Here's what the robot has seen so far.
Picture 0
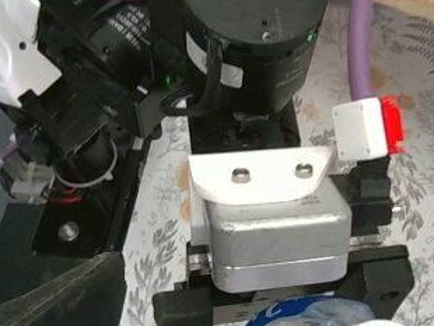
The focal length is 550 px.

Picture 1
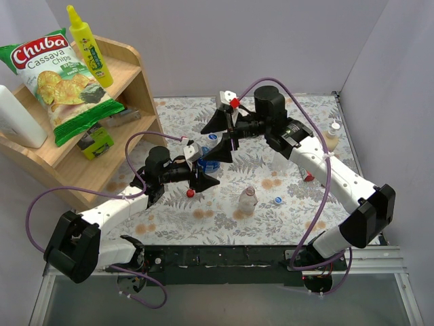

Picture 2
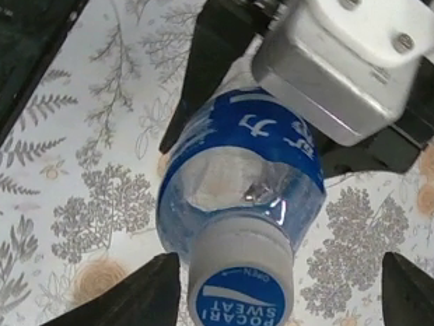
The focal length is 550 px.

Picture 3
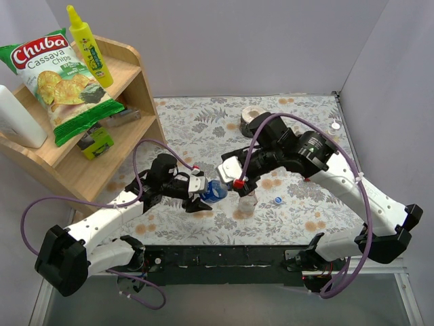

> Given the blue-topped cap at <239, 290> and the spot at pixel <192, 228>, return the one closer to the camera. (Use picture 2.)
The blue-topped cap at <239, 290>
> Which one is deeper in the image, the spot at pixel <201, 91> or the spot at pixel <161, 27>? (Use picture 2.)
The spot at pixel <161, 27>
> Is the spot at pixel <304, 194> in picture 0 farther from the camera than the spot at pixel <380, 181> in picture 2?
Nope
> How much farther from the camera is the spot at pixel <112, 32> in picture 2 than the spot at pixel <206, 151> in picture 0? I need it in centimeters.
16.7cm
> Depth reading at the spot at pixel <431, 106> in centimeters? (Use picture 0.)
Around 57.7cm
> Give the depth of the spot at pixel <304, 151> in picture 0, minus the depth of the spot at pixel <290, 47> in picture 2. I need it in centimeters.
3.7cm
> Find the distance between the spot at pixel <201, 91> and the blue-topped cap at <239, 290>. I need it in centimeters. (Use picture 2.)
Around 12.7cm
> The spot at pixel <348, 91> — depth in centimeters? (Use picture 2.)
Around 14.9cm
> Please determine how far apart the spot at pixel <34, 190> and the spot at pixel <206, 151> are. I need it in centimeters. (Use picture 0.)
Around 37.5cm
